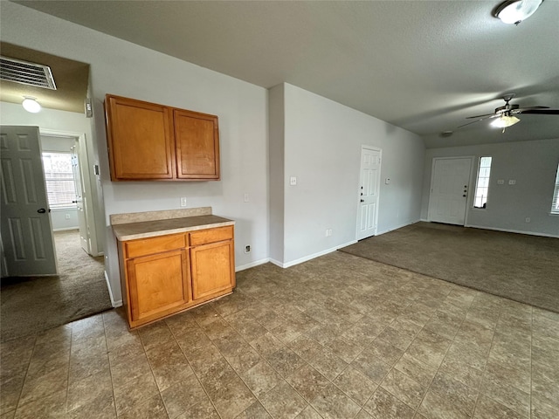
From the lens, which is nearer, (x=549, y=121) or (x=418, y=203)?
(x=549, y=121)

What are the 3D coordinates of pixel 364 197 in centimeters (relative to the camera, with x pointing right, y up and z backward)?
(183, 25, -484)

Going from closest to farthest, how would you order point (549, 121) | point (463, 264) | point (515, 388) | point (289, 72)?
point (515, 388) < point (289, 72) < point (463, 264) < point (549, 121)

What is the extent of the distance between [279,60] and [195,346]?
294 centimetres

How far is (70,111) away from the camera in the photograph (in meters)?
3.57

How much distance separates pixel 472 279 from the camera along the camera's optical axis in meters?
3.05

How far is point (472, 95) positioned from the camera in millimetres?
3416

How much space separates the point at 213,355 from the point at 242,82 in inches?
124

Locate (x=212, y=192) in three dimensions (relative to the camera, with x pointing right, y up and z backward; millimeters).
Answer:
(-866, 221, -2908)

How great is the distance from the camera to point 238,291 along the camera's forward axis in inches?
106

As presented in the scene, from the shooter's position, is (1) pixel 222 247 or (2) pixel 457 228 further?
(2) pixel 457 228

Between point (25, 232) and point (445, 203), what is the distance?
30.9 ft

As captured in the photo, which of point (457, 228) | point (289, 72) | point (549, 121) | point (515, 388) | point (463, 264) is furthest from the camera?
point (457, 228)

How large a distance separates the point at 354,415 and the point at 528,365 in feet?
4.81

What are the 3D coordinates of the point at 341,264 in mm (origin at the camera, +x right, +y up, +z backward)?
(998, -872, -3586)

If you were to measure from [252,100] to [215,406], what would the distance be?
10.7ft

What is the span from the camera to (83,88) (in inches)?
105

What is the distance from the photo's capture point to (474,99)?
140 inches

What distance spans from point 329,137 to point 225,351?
3352 millimetres

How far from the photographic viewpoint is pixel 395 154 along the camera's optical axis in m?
5.59

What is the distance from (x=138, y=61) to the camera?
2273 mm

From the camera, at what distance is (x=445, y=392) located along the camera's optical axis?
1.45 meters
